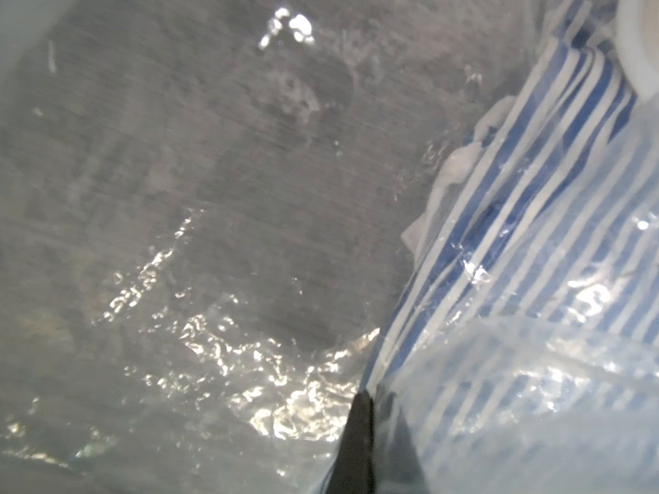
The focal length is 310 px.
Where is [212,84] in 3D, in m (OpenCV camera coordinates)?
(-0.040, -0.053, 0.111)

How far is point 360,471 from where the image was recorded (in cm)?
6.5

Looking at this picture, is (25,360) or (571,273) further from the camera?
(25,360)

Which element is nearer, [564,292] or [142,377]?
[564,292]

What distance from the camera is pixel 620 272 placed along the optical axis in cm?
9.1

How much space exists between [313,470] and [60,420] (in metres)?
0.095

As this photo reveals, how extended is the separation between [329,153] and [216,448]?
0.116 metres

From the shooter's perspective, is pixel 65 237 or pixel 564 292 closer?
pixel 564 292

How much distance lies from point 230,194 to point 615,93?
0.428 feet

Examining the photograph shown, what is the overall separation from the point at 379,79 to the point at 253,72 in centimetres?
4.4

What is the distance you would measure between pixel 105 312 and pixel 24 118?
0.215 feet

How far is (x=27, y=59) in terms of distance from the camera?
111 mm

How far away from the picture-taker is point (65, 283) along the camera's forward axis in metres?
0.118

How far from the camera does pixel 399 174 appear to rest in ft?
0.371

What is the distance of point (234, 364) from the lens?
125 millimetres

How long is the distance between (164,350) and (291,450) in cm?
6.2

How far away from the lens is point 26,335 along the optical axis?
120mm

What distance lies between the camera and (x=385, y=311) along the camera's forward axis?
122 mm

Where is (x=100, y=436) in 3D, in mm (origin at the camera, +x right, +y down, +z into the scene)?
(-84, 66, 126)

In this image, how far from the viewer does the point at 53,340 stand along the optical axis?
121mm

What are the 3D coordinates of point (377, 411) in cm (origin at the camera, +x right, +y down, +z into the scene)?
(1.4, 4.3, 8.6)
